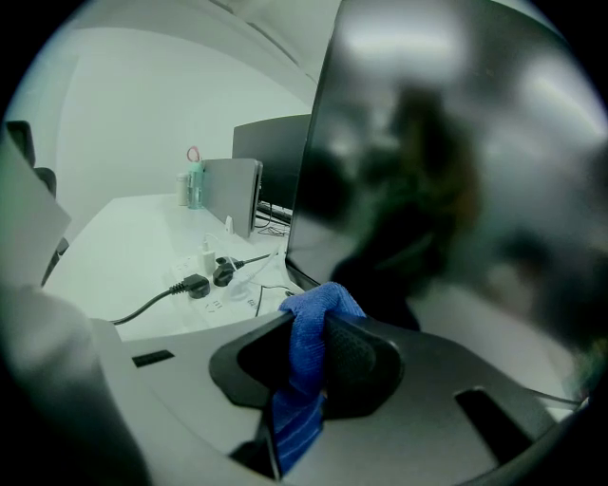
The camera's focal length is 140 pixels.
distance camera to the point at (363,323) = 3.0 inches
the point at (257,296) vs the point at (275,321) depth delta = 5.7 inches
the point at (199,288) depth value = 7.1 inches
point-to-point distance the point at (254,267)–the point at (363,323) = 11.3 inches
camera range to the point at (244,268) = 11.7 inches
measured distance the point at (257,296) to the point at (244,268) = 3.8 inches
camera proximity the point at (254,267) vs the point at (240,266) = the point at (240,266)
